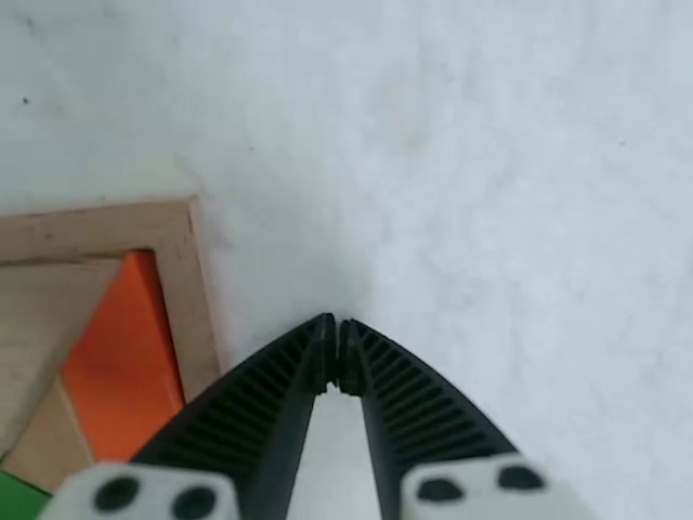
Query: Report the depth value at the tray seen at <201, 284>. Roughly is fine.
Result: Roughly 0.11 meters
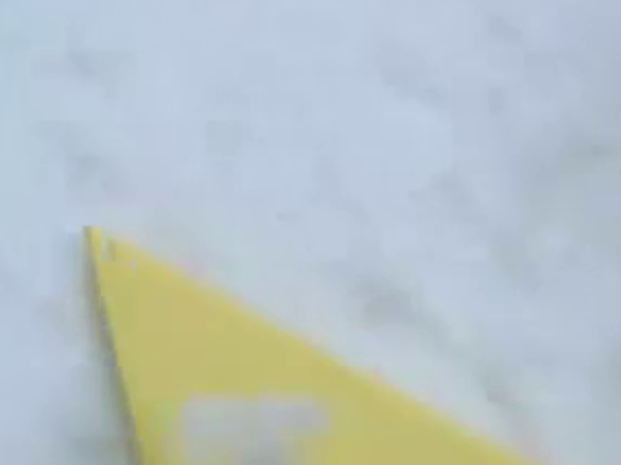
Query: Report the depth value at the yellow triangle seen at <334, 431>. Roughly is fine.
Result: Roughly 0.15 meters
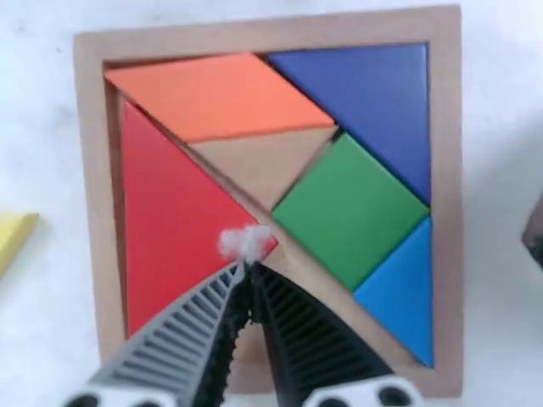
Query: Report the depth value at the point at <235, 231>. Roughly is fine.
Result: Roughly 0.12 meters
